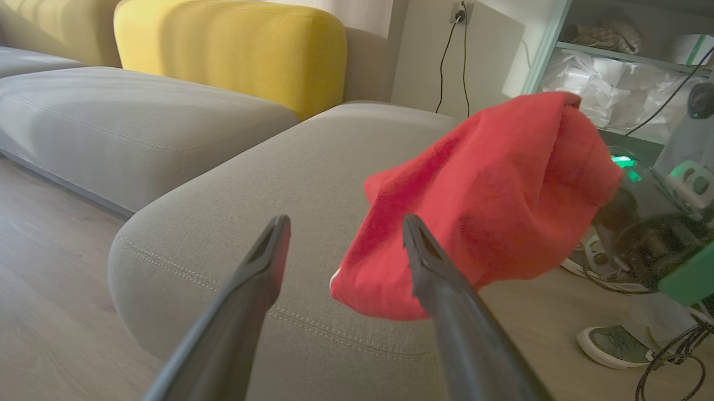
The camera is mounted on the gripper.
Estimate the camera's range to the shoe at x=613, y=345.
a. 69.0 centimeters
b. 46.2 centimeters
a

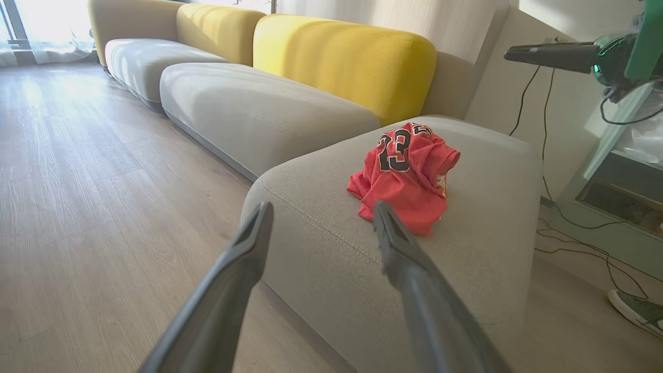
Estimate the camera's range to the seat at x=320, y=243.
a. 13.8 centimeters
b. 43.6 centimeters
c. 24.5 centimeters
b

